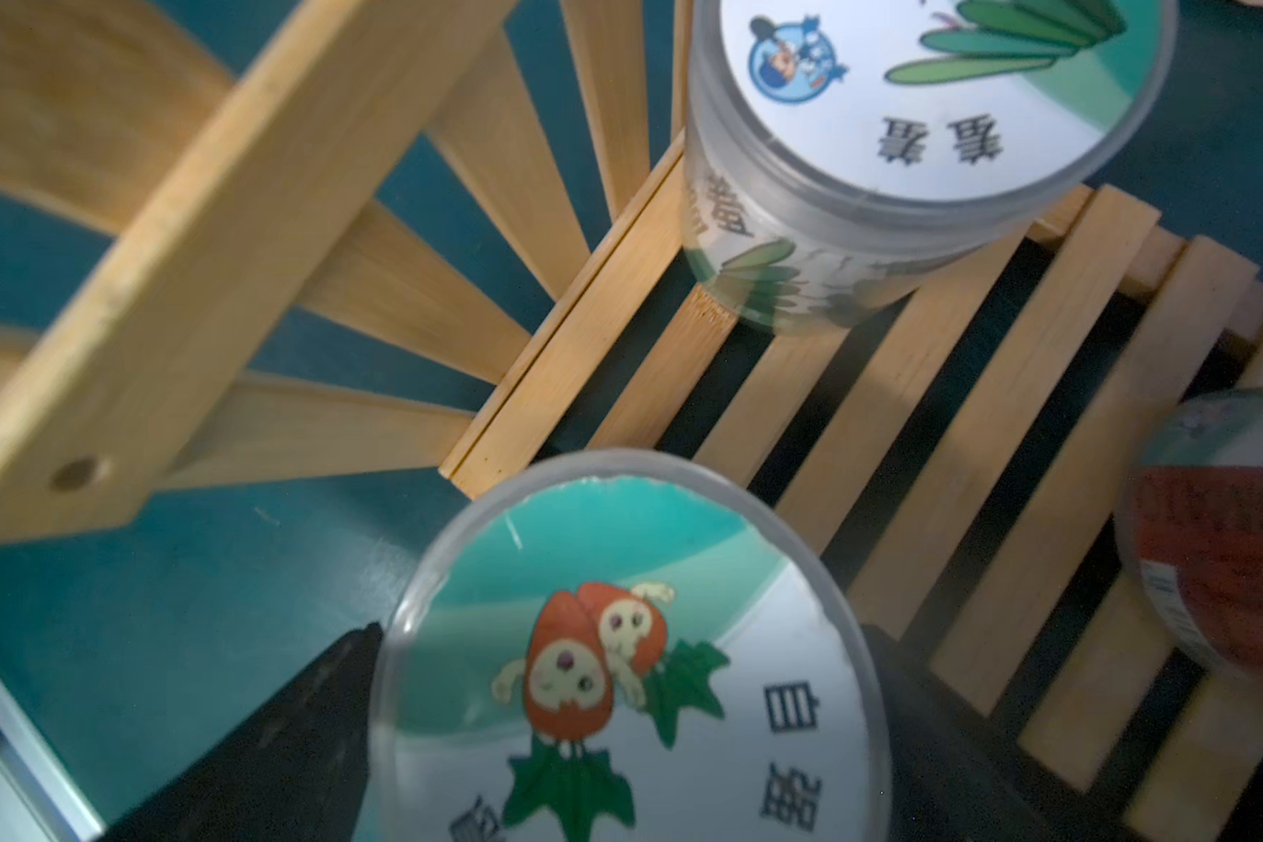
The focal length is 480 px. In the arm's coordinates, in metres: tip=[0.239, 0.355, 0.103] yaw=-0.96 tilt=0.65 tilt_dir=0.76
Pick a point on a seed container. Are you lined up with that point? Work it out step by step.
Seed container: pixel (629, 651)
Going straight down, the gripper lands at: (605, 661)
Gap right in the image ≈ 0.005 m
Gap up in the image ≈ 0.009 m
Image right, in the arm's axes = (cos(yaw), sin(yaw)) = (cos(-0.96), sin(-0.96)) = (0.574, -0.819)
Image up, in the arm's axes = (-sin(yaw), cos(yaw)) = (0.819, 0.574)
Move = gap right · image right + gap up · image up = 0.005 · (0.574, -0.819) + 0.009 · (0.819, 0.574) = (0.010, 0.001) m
New position = tip + move = (0.239, 0.355) + (0.010, 0.001) = (0.249, 0.356) m
Distance to move = √(0.010² + 0.001²) = 0.010 m
Lined up (within 0.02 m)? 0.010 < 0.02, so yes
